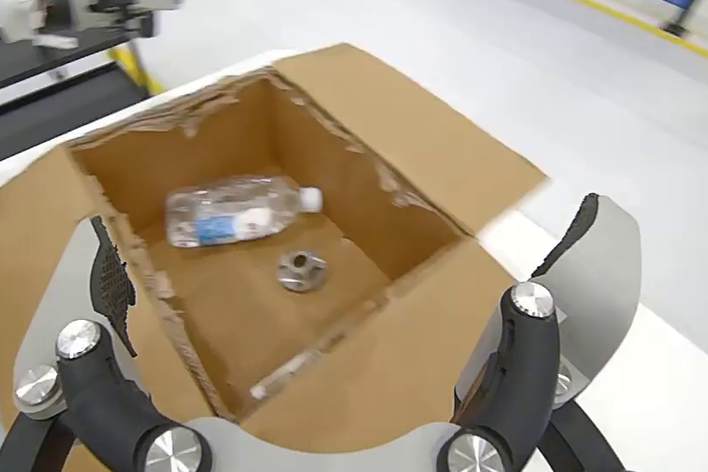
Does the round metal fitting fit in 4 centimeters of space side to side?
no
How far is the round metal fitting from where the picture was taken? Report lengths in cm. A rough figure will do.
around 47 centimeters
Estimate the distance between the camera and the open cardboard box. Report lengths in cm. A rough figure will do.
around 44 centimeters
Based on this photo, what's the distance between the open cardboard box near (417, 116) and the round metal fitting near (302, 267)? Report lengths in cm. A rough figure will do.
around 21 centimeters
